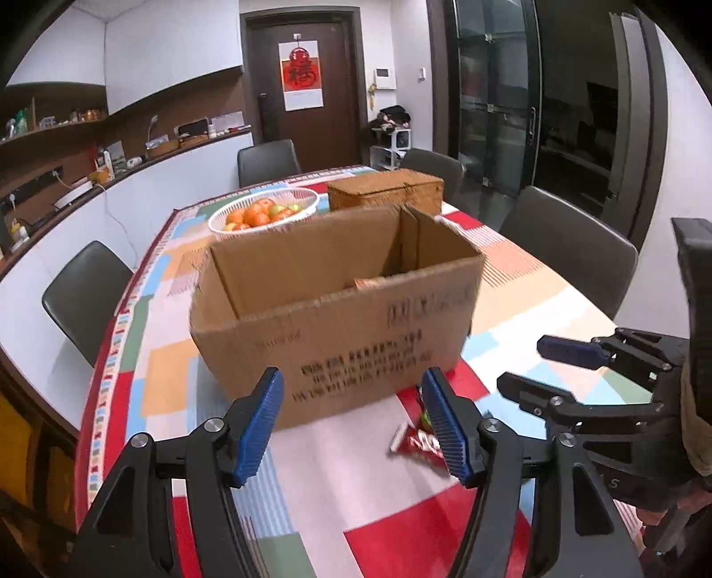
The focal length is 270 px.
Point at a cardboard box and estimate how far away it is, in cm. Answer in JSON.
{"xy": [278, 298], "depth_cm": 32.1}
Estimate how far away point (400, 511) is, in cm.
18.4
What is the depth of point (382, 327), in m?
0.200
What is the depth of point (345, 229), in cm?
29.8
